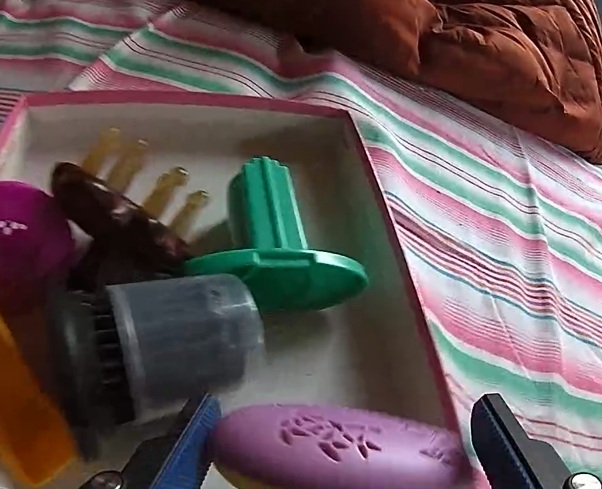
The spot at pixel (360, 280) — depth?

16.4 centimetres.

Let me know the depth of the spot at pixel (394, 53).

32.9 centimetres.

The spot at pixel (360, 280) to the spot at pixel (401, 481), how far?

8.9 centimetres.

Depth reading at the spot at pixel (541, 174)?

34.6 centimetres.

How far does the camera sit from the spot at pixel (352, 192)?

21.6 centimetres.

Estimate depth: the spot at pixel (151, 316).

11.3 centimetres.

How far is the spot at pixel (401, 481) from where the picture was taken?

8.5 centimetres.

